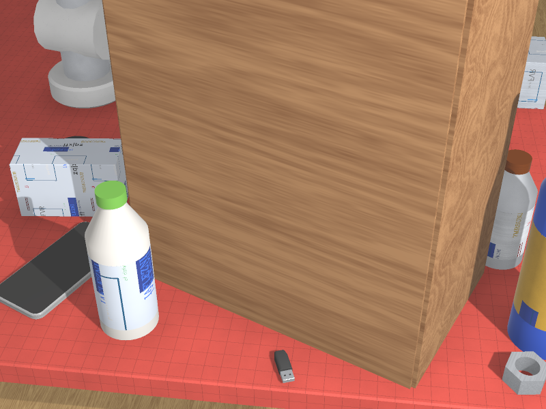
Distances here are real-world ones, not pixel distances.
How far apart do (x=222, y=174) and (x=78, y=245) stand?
0.900 ft

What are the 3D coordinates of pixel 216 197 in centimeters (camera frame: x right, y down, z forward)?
(-5.6, -0.7, 82.9)

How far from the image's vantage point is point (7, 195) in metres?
1.089

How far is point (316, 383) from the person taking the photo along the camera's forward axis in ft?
2.747

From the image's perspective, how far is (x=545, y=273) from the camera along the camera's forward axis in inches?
31.55

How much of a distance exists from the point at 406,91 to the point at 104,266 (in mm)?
355

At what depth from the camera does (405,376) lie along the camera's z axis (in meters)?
0.824

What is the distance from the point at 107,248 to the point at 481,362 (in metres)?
0.397

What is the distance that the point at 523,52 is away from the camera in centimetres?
77.9

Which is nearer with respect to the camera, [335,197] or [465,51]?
[465,51]

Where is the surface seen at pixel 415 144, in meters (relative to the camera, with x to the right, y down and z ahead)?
(0.115, -0.048, 0.669)

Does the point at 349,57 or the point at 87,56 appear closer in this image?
the point at 349,57

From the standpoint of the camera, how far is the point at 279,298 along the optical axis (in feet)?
2.830

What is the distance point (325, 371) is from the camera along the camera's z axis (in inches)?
33.44

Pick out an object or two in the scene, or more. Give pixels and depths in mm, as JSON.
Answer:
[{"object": "box", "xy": [64, 174], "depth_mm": 1013}, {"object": "phone", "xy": [49, 276], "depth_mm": 953}, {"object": "bottle", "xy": [121, 265], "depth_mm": 822}, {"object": "USB stick", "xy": [284, 366], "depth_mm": 842}]

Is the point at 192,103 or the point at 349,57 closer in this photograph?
the point at 349,57

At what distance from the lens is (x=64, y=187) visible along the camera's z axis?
40.39 inches

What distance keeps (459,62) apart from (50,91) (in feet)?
2.723
